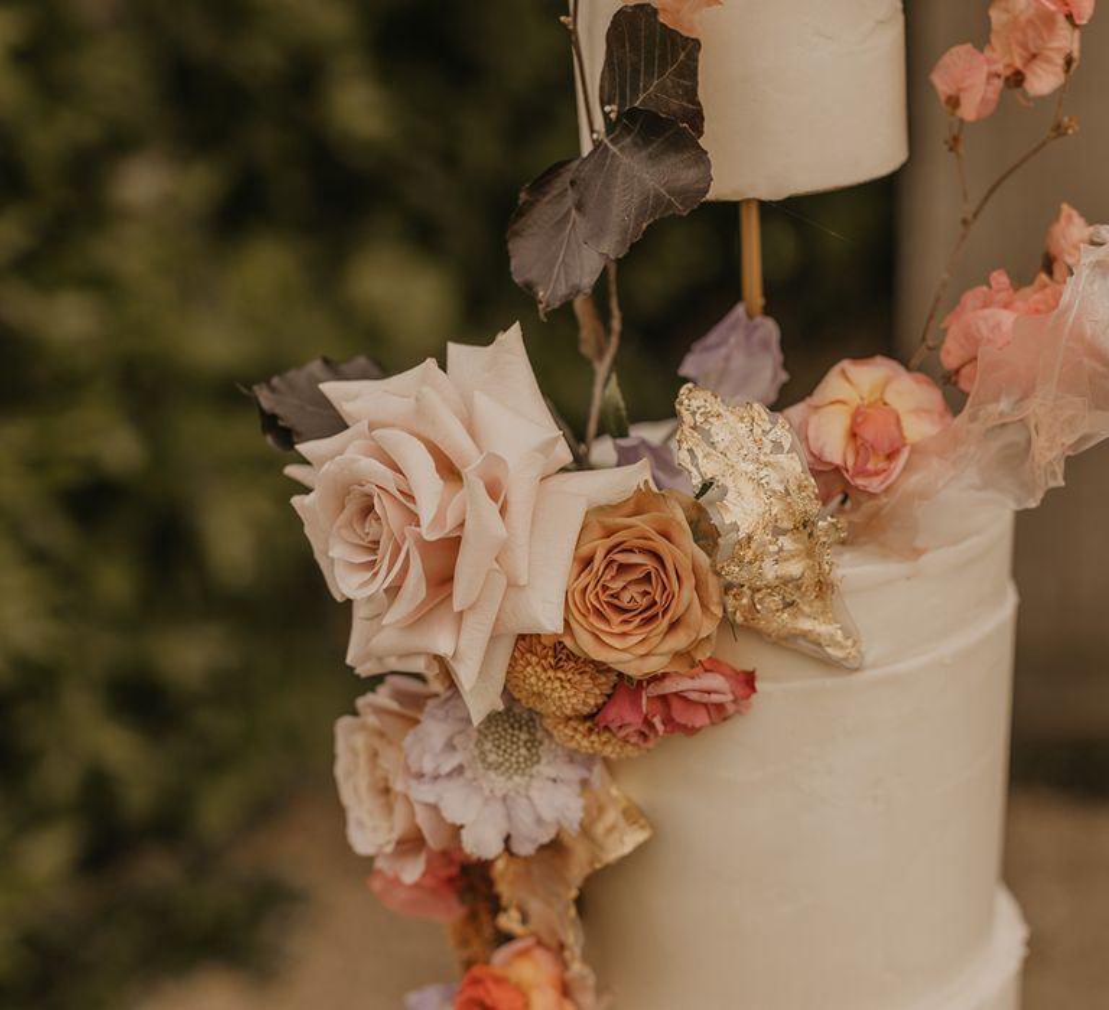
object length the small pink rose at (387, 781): 61 mm.
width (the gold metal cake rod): 7 mm.
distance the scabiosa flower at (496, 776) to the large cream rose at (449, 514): 94 mm.
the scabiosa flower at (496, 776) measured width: 55 mm.
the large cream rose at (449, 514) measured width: 99 mm.
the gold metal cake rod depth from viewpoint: 694 mm.
